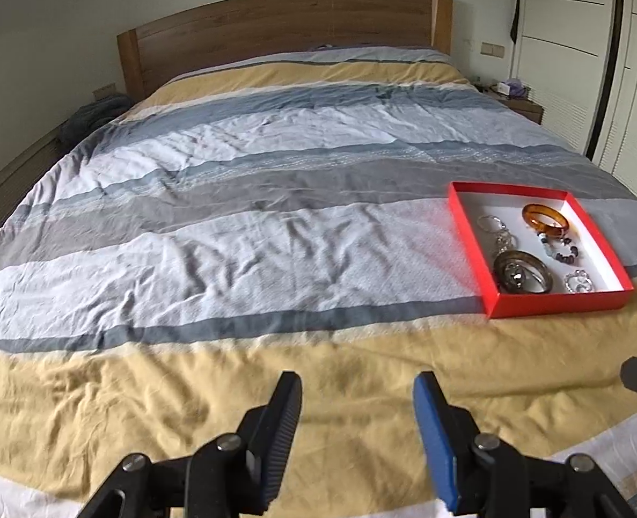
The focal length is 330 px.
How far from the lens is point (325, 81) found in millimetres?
1216

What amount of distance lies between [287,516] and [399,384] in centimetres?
14.0

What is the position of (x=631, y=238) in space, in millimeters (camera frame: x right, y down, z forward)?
(509, -53, 359)

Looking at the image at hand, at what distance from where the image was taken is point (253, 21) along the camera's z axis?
1401 mm

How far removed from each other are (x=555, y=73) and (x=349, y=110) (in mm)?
1392

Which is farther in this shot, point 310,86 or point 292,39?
point 292,39

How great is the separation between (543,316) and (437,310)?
12.0 centimetres

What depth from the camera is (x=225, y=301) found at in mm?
339

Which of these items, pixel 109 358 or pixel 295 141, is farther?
pixel 295 141

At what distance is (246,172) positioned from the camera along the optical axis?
0.583m

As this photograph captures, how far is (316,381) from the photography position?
0.260 meters

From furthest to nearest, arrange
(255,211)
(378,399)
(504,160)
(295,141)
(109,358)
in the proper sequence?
(295,141) → (504,160) → (255,211) → (109,358) → (378,399)

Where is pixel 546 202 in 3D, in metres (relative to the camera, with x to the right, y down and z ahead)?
(0.343, -0.097, 0.413)

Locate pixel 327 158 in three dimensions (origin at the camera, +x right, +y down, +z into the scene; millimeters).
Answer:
(14, -191, 605)

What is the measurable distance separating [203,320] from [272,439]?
0.269m

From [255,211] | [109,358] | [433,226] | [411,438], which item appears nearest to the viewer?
[411,438]

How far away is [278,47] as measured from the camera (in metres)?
1.506

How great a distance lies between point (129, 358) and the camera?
0.290 meters

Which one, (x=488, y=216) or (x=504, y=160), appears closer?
(x=488, y=216)

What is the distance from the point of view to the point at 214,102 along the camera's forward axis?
44.48 inches

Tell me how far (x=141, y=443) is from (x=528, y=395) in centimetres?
34.0

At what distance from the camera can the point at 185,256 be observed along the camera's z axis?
1.315 ft
